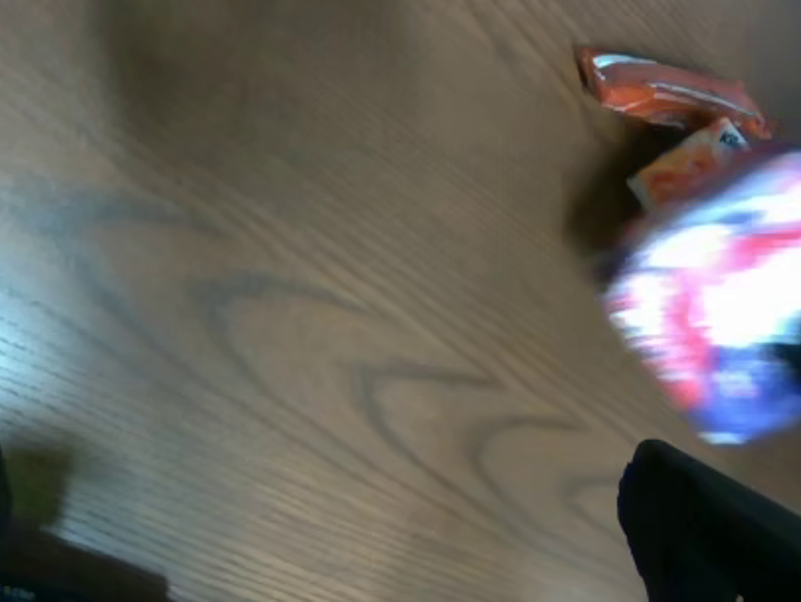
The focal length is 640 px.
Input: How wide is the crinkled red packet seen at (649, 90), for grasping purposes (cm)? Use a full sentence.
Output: The width of the crinkled red packet seen at (649, 90) is 4 cm.
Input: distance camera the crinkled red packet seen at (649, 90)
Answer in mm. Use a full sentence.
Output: The z-distance from the camera to the crinkled red packet seen at (649, 90) is 411 mm.
